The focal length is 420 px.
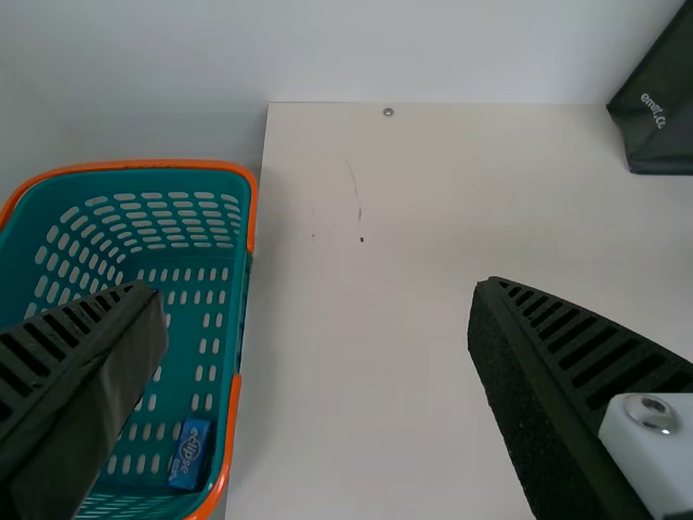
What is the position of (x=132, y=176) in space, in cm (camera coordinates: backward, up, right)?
(-50.6, 9.4, -25.8)

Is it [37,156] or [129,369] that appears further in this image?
[37,156]

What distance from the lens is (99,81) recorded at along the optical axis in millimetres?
572

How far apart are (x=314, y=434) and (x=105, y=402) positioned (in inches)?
13.82

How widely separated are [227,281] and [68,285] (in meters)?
0.200

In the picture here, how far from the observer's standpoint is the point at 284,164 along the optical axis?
555 mm

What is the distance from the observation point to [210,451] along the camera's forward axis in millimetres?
509

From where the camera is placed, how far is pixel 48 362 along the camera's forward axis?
79 millimetres

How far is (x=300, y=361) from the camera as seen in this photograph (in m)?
0.436

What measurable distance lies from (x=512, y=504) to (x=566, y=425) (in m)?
0.381

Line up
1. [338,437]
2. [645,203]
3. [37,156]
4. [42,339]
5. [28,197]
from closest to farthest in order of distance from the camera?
[42,339], [338,437], [28,197], [645,203], [37,156]

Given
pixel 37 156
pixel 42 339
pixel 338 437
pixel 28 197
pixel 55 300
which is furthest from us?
pixel 37 156

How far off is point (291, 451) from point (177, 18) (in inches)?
19.57

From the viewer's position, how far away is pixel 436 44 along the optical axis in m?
0.528

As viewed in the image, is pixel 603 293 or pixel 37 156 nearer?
pixel 603 293

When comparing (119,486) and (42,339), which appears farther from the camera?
(119,486)

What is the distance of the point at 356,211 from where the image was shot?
52.0 centimetres

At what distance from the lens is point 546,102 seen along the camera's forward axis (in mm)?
606

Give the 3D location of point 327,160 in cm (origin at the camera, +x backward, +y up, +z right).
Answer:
(-55.7, 12.2, -2.5)

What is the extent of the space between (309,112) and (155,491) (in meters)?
0.519

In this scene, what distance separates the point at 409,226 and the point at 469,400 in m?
0.205

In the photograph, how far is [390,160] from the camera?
0.557 metres

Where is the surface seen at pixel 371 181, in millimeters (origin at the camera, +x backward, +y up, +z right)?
(-541, 92, 32)
